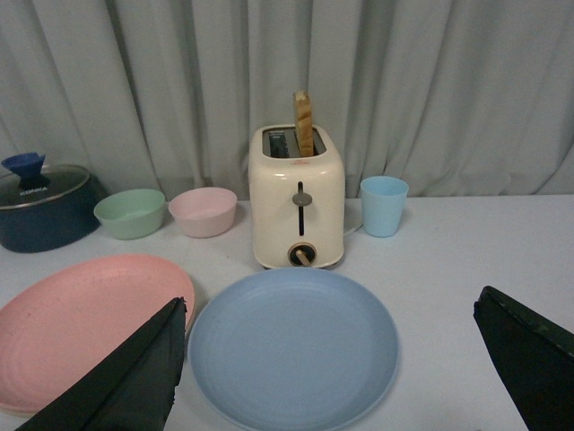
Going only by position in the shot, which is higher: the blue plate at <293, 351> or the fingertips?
In the shot, the fingertips appear higher than the blue plate at <293, 351>.
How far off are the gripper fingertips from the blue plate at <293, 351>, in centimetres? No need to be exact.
Right now, the blue plate at <293, 351> is 33 centimetres from the gripper tips.
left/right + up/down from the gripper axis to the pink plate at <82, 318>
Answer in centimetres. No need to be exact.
To center the pink plate at <82, 318> on the tool axis, the gripper moves 27 centimetres left and 26 centimetres down.
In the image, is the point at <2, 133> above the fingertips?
Yes.
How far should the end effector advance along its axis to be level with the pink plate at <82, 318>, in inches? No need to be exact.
The fingertips would come level with the pink plate at <82, 318> after a forward move of 10 inches.
